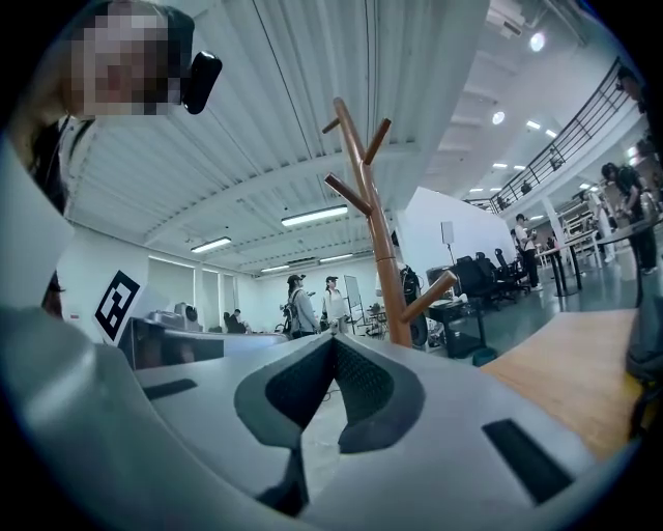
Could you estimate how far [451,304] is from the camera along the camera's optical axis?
4.841 ft

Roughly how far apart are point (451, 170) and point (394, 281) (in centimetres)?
796.1

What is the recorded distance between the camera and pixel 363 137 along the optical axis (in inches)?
63.92

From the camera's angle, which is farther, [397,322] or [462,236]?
[462,236]

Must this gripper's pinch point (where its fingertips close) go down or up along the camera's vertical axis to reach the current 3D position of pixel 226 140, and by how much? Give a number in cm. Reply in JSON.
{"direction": "up", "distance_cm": 141.7}

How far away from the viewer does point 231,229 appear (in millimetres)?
3130

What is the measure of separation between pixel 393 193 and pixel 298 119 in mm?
2205

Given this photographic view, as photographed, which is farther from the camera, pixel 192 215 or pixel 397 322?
pixel 192 215

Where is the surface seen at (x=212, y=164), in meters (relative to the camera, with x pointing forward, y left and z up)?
(1.523, 1.558, 1.248)

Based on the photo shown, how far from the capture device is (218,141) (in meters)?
1.27

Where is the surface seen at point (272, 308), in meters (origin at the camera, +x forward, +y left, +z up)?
(5.186, 2.146, -1.669)

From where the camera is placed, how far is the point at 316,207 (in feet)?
9.97

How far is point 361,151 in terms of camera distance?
0.28m

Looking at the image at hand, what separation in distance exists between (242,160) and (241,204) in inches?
39.19

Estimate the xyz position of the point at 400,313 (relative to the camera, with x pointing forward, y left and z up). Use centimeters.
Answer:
(21.0, -9.6, -7.6)

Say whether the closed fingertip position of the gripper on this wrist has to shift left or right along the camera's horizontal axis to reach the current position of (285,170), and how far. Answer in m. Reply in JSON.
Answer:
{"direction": "left", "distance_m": 0.643}

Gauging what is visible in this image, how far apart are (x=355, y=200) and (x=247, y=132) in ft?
6.38

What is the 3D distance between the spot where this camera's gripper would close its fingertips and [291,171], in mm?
2221

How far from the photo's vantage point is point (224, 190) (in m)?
2.01

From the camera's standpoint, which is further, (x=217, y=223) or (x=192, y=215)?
(x=217, y=223)

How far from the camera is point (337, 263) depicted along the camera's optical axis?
561.5cm

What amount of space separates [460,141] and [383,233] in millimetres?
7182

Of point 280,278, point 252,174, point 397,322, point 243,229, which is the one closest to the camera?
point 397,322

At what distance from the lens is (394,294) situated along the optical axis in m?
0.22

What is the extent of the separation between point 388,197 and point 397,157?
4.231 ft

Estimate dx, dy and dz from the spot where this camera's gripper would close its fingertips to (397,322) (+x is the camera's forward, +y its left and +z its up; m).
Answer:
(0.103, -0.099, -0.035)

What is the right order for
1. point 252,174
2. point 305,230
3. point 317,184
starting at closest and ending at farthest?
1. point 252,174
2. point 317,184
3. point 305,230
